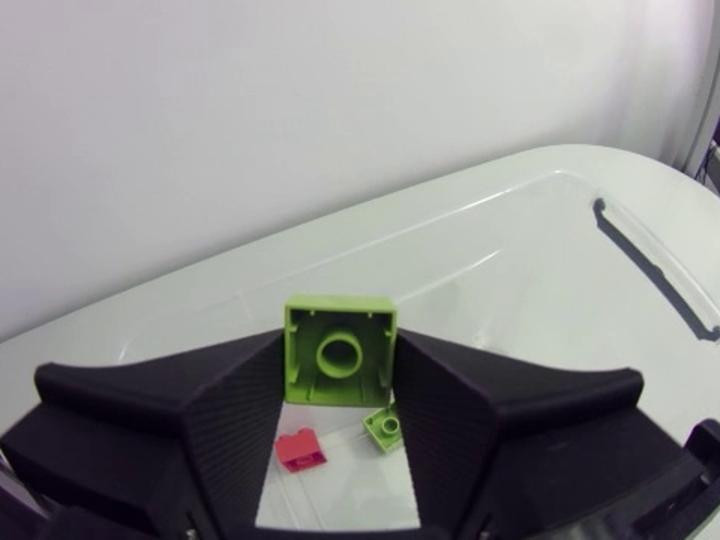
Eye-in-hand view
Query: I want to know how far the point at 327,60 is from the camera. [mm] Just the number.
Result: 302
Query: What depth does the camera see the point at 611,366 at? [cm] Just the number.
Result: 26.8
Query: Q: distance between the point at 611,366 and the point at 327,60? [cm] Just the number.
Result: 43.0
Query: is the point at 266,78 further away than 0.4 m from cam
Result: no
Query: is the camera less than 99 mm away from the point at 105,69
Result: no
